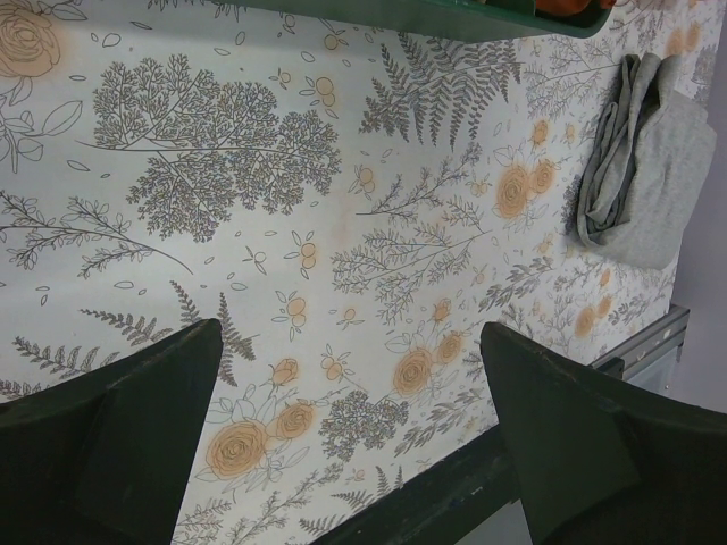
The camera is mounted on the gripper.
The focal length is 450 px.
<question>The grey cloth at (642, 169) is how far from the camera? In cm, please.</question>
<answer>about 40.9 cm</answer>
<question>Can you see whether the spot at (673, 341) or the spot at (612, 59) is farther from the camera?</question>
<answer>the spot at (673, 341)</answer>
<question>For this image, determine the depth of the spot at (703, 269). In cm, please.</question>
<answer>about 64.3 cm</answer>
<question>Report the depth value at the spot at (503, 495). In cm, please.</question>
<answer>about 49.9 cm</answer>
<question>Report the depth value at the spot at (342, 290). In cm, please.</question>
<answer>about 29.9 cm</answer>
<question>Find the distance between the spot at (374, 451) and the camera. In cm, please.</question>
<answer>about 35.8 cm</answer>
